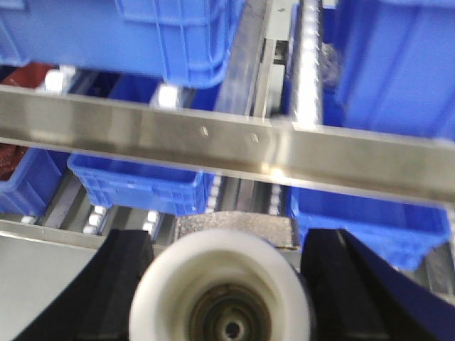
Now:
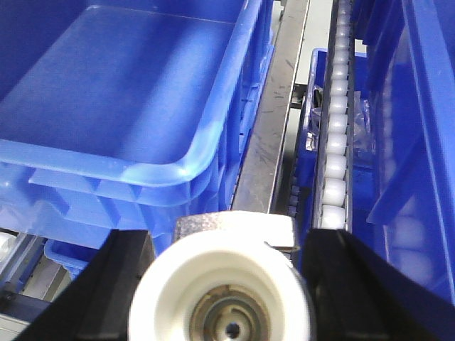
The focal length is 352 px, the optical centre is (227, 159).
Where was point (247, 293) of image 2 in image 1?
moved
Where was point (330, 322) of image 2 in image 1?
on the gripper
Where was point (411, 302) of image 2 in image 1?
on the gripper
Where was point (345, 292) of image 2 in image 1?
on the gripper
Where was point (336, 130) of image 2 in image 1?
[309, 20]
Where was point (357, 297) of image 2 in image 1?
on the gripper
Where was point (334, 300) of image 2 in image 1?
on the gripper
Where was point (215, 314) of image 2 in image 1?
moved
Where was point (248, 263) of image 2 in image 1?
moved
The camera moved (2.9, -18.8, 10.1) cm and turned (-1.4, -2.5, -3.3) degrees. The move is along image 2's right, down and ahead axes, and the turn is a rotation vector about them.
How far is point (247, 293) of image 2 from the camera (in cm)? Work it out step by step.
Same point in image 1: it moved, so can't triangulate
Estimated depth: about 9.6 cm
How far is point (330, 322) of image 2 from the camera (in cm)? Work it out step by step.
Same point in image 1: it moves with the camera, so can't triangulate
Estimated depth: about 7.6 cm
